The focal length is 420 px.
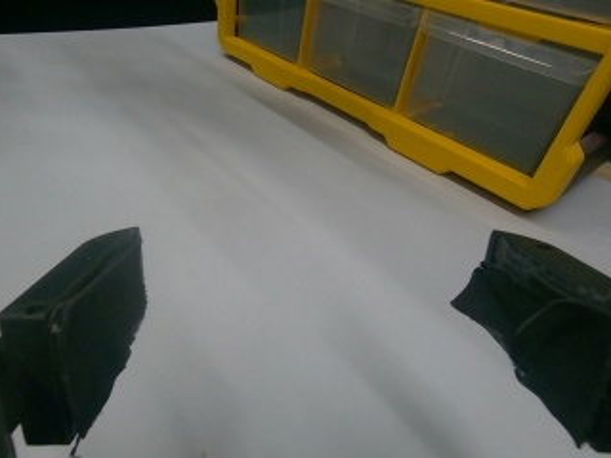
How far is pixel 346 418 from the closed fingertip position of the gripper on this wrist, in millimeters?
88

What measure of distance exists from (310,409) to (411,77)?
26.9 centimetres

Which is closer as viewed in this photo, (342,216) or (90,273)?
(90,273)

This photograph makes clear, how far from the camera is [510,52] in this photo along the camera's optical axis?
0.894 ft

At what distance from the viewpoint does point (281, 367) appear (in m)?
0.179

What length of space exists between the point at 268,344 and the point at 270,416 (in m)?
0.034

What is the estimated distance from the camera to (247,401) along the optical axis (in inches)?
6.44

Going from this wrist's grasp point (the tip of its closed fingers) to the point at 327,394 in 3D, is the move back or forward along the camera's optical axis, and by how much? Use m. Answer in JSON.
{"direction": "forward", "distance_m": 0.059}

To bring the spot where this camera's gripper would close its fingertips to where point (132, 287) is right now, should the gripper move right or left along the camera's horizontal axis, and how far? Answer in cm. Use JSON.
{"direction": "left", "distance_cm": 3.6}

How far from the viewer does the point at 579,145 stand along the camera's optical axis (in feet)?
0.888

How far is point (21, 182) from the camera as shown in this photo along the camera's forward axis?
24.9 centimetres

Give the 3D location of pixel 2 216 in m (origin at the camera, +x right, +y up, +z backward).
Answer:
(-0.174, 0.007, -0.223)

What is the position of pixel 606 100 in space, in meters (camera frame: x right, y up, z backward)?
(0.174, 0.075, -0.257)

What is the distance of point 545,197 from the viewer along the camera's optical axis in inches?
11.24

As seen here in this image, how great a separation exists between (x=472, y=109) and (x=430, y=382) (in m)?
0.209

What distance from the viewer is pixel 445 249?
0.262m

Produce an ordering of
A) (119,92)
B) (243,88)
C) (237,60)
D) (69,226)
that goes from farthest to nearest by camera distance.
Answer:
(237,60) > (243,88) > (119,92) > (69,226)

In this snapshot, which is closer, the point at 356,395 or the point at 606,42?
the point at 356,395

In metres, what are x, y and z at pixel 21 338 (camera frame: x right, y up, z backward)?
(-0.044, -0.017, -0.061)

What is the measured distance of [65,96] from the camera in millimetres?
353

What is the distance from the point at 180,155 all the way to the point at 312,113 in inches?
5.81

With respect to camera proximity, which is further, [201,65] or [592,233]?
[201,65]

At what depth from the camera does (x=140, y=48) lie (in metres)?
0.479

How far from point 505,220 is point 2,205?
324 mm

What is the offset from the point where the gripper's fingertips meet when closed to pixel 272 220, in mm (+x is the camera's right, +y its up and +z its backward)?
(-20, 12, -145)

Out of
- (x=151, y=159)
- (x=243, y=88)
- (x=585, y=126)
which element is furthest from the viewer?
(x=243, y=88)

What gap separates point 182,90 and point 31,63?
164 millimetres
